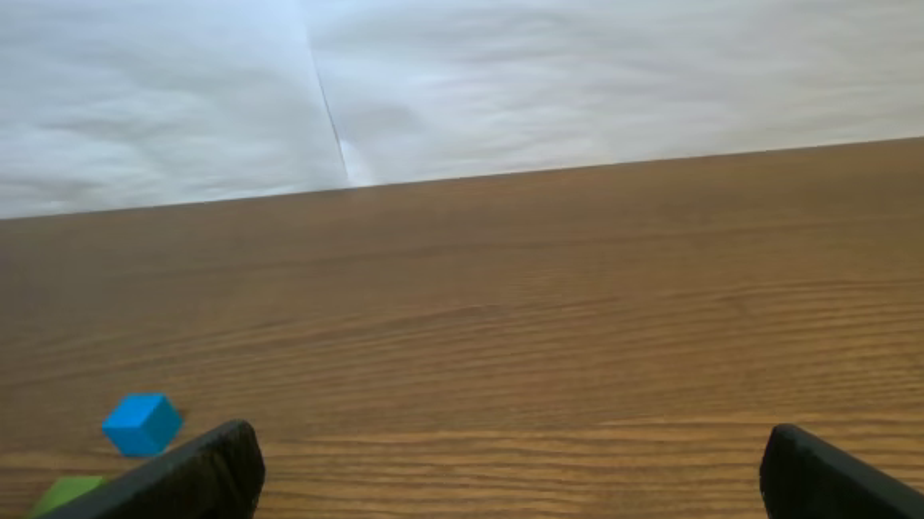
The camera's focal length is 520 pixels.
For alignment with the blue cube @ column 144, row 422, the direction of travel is left.
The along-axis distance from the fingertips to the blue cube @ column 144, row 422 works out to 16.1 cm.
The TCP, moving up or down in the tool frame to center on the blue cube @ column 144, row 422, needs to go 14.5 cm down.
